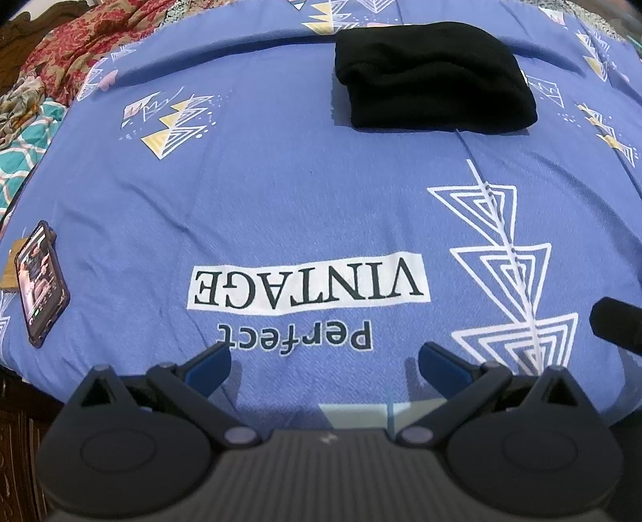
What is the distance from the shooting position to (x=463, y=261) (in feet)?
0.699

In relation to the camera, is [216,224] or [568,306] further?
[216,224]

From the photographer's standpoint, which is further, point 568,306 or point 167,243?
point 167,243

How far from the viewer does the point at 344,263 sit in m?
0.225

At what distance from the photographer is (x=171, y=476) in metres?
0.040

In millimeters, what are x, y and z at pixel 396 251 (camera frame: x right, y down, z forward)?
(52, -20, 224)

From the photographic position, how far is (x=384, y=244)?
8.97 inches

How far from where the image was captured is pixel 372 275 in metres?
0.218

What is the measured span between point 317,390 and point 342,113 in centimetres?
28.9

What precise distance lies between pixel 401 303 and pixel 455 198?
4.35 inches

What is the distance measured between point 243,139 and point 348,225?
0.169 meters

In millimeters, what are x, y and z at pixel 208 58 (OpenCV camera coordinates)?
(-235, -433, 441)

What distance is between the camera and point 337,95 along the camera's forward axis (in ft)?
1.073

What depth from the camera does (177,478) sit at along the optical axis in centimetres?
4.0

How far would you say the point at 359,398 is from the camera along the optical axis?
0.591 ft

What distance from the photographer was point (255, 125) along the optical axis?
0.312m

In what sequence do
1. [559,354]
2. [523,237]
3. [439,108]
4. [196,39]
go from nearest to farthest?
1. [559,354]
2. [523,237]
3. [439,108]
4. [196,39]

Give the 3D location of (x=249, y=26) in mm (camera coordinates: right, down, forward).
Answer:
(-152, -488, 414)

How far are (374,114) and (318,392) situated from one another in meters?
0.265

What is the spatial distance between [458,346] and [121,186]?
0.383 metres

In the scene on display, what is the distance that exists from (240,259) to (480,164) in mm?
242

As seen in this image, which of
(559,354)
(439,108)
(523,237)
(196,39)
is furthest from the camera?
(196,39)

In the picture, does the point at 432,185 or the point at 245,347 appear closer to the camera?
the point at 245,347
